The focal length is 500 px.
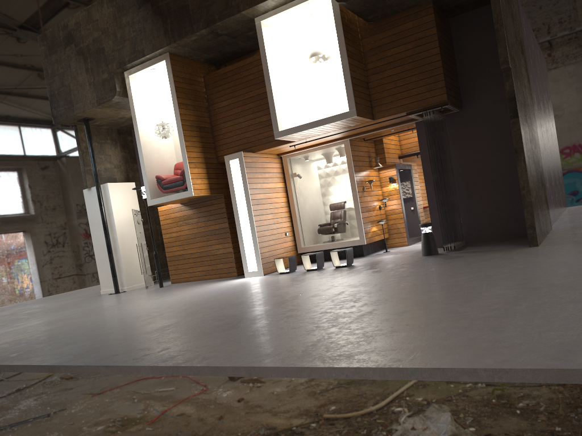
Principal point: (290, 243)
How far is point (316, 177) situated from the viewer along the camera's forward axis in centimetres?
1496

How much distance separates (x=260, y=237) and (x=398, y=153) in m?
5.29

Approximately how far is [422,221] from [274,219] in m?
6.27

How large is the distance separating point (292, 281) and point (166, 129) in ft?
21.1

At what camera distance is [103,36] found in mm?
12904

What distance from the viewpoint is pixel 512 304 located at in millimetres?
4898

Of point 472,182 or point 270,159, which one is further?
point 270,159

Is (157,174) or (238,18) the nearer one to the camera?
(238,18)

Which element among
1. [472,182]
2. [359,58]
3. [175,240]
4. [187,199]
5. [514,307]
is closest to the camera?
[514,307]

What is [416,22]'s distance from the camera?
33.6 feet

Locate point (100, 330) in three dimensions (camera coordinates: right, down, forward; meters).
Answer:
(-2.92, 1.35, 7.74)

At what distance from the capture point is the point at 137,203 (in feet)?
50.7

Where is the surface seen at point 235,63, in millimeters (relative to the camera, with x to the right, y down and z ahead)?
(-1404, -4501, 12625)

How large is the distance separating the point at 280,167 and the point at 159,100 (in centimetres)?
380

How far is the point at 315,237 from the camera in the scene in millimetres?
14427

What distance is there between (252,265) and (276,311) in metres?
5.76

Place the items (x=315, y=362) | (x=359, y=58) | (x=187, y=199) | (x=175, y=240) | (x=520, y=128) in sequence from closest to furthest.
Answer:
(x=315, y=362) → (x=520, y=128) → (x=359, y=58) → (x=187, y=199) → (x=175, y=240)

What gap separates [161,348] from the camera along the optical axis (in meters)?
5.62

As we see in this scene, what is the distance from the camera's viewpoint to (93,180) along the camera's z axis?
49.5ft

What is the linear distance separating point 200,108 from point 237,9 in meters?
2.95

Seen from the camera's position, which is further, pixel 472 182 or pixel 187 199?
pixel 187 199

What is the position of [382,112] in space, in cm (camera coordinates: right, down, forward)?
(197, -281, 1082)

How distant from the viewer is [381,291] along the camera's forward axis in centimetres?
697
